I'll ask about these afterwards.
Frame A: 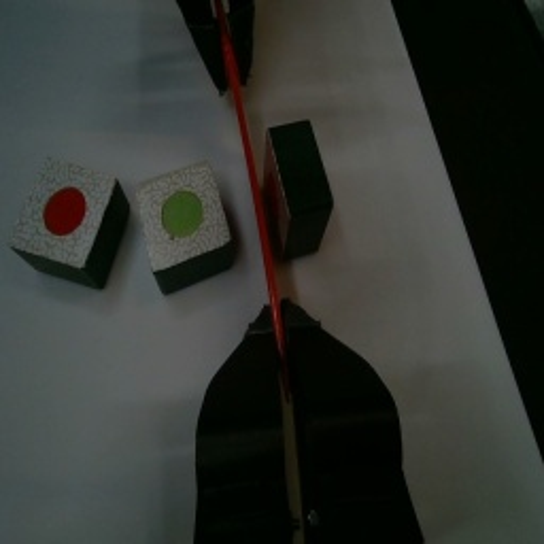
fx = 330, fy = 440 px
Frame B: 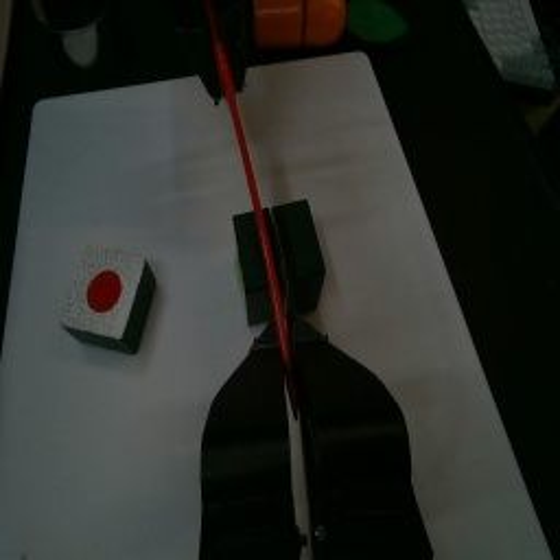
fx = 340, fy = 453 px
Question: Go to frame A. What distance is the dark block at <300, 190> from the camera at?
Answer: Approximately 0.129 m

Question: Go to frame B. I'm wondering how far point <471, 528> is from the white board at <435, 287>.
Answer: Approximately 0.098 m

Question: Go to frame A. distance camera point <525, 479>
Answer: Approximately 0.139 m

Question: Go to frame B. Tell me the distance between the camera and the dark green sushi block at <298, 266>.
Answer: Approximately 0.169 m

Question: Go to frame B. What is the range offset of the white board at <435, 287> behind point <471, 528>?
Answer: Approximately 0.045 m

